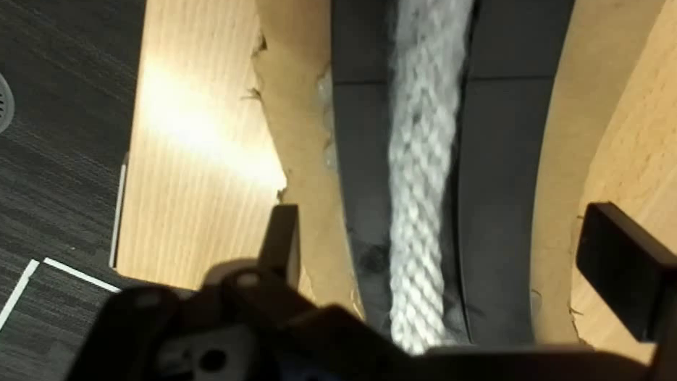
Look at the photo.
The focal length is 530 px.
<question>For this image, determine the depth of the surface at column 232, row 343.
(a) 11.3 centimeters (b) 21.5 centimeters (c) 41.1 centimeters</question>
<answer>(a) 11.3 centimeters</answer>
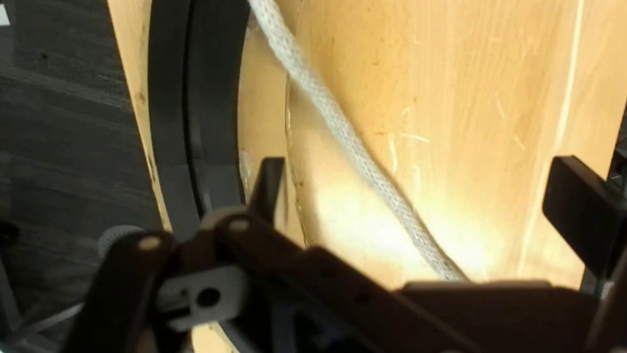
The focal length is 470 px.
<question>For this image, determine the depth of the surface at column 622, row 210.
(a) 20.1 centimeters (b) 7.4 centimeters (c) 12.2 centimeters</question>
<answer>(c) 12.2 centimeters</answer>
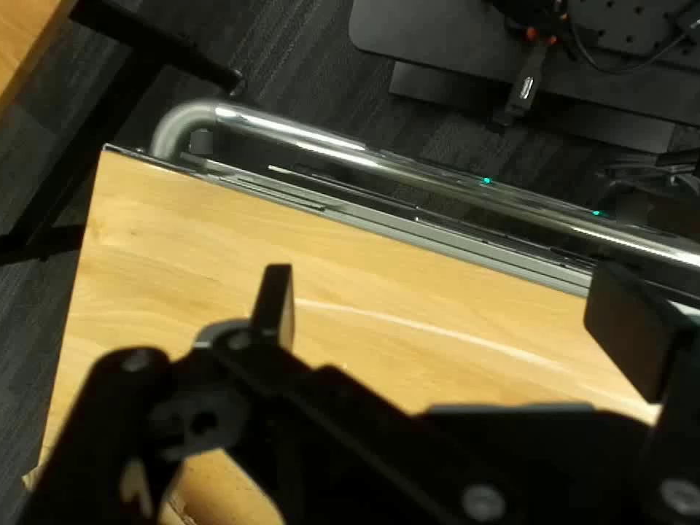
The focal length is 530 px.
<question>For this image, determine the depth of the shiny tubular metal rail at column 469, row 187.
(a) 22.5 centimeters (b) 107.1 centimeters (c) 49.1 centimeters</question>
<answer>(c) 49.1 centimeters</answer>
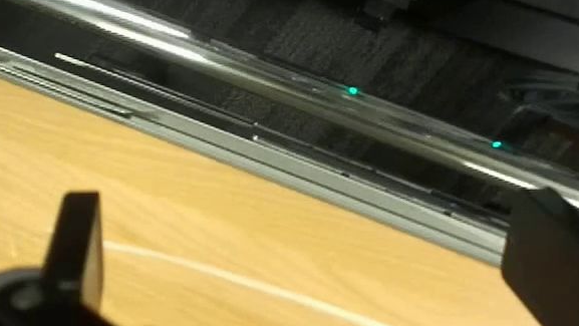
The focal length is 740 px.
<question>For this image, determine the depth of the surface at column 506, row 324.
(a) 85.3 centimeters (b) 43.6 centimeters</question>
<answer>(b) 43.6 centimeters</answer>
